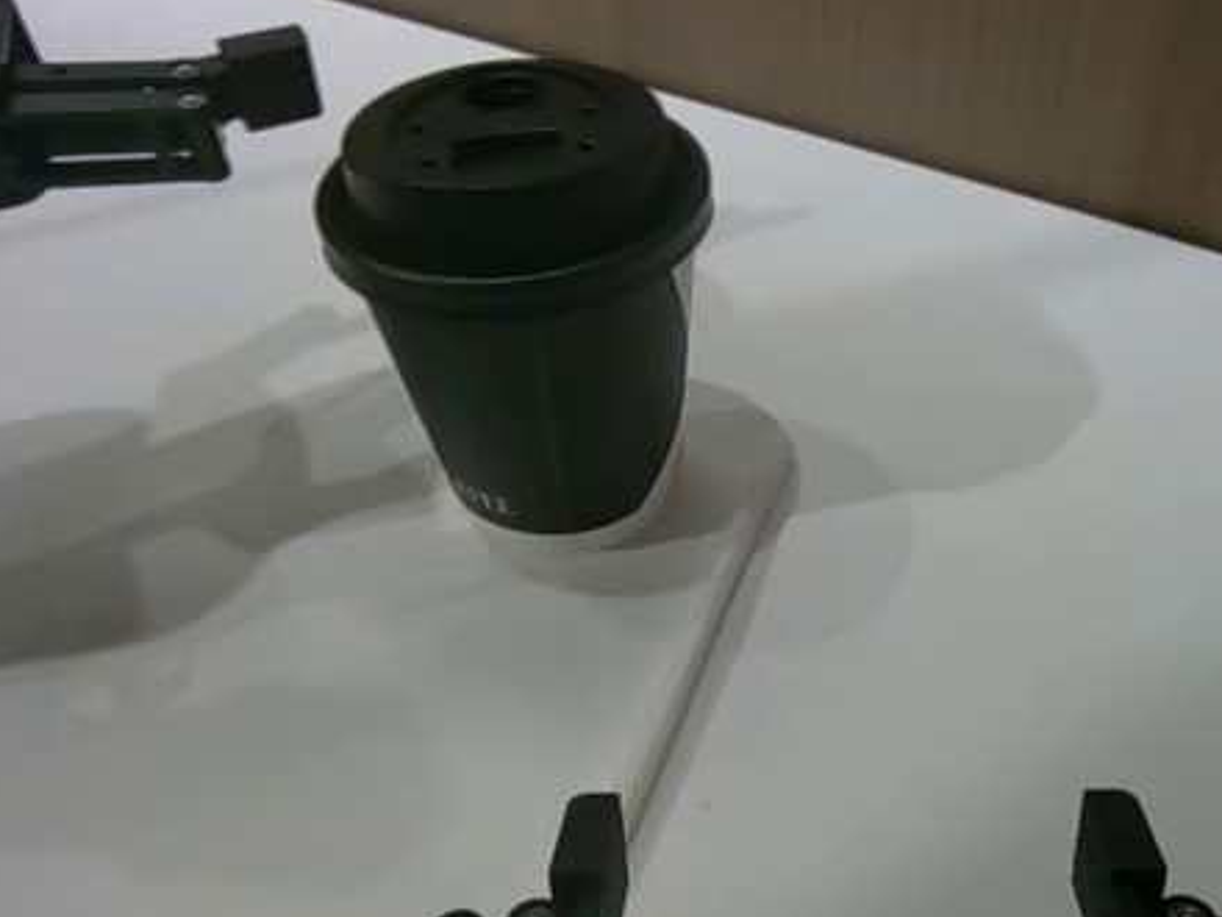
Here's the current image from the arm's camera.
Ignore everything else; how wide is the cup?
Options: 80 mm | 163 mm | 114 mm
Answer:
80 mm
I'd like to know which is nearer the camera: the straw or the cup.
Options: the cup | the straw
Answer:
the cup
